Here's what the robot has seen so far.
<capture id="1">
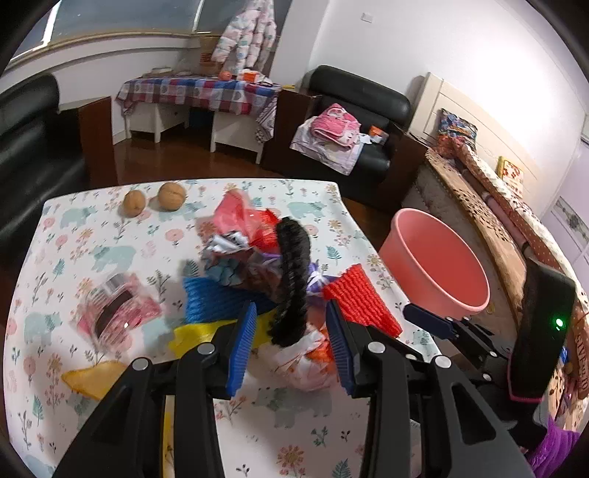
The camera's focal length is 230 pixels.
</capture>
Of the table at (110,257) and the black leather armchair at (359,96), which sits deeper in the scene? the black leather armchair
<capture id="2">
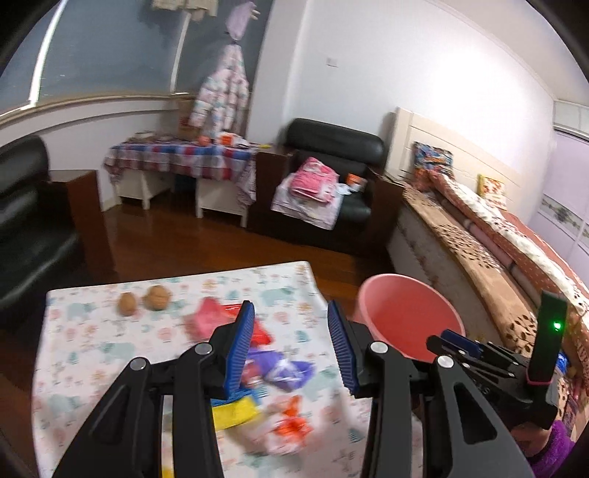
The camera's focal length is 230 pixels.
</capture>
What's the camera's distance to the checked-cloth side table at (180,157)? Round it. 127 centimetres
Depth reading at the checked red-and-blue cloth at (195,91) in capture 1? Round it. 107 centimetres
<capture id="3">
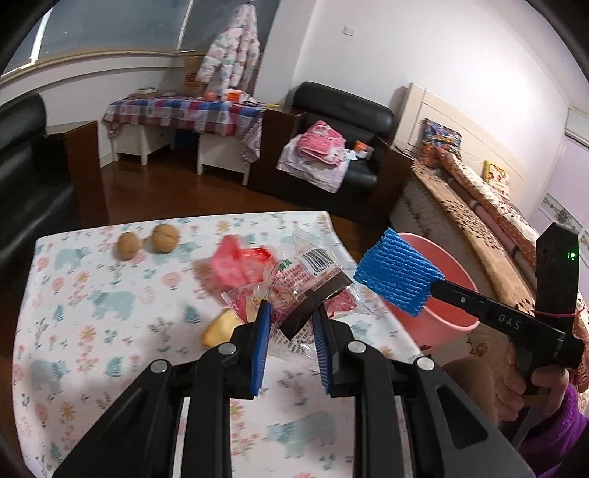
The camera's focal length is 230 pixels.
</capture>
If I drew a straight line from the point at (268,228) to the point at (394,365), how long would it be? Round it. 30 centimetres
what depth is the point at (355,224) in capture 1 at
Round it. 33 centimetres
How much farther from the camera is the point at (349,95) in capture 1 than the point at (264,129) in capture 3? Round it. 19 centimetres
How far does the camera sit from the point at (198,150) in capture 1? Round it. 141 centimetres
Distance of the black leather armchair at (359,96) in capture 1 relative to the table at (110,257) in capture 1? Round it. 174 centimetres
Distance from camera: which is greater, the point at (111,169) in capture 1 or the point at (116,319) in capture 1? the point at (111,169) in capture 1
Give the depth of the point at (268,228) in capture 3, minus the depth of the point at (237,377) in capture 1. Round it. 28 centimetres
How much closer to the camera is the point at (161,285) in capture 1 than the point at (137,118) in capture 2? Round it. 121 centimetres
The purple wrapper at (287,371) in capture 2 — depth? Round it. 24 centimetres
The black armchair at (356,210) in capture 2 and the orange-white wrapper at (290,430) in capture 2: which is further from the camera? the black armchair
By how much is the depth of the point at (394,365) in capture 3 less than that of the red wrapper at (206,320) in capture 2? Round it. 20 centimetres
